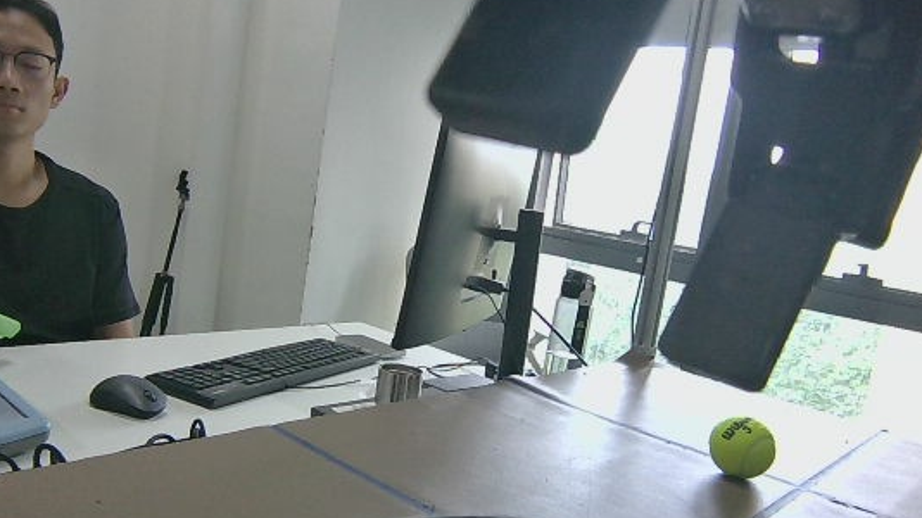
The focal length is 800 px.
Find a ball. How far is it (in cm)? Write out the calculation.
Pixel: (743, 446)
Edge pixels: (710, 447), (774, 447)
Apparent size = 774 - 710 = 64 px
Real size ≈ 6.3 cm
Depth = focal length * real size / apparent size = 800 * 6.3 / 64 = 78.8 cm
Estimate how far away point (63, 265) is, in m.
1.436
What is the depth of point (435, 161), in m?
1.036
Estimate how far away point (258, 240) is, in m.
2.591
